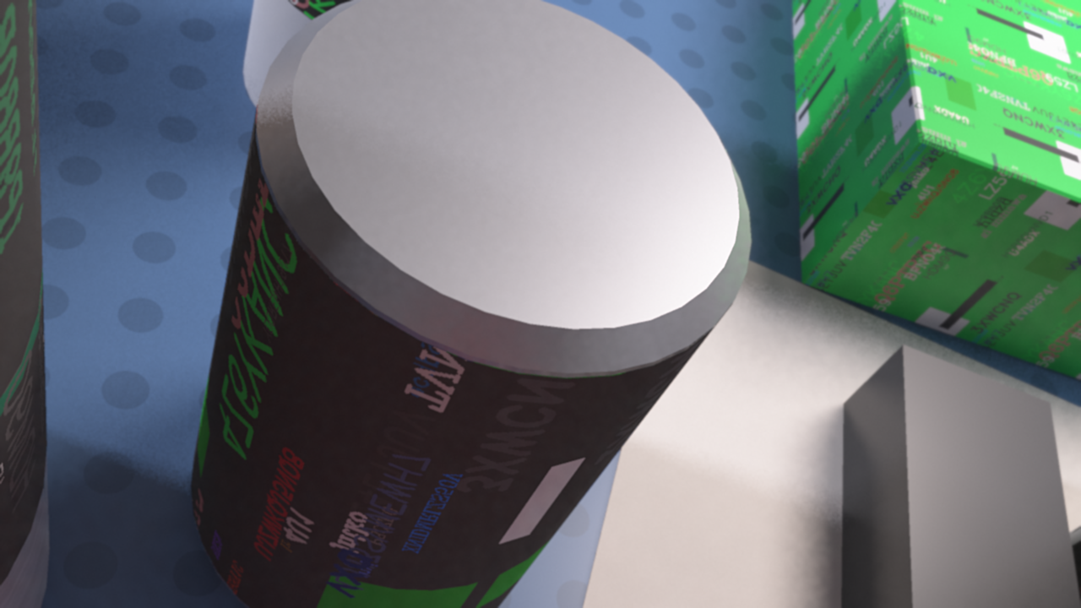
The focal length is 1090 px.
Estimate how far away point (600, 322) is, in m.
0.14
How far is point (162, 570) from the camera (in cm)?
21.2
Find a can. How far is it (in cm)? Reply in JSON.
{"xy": [449, 298], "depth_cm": 13.2}
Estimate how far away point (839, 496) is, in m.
0.28
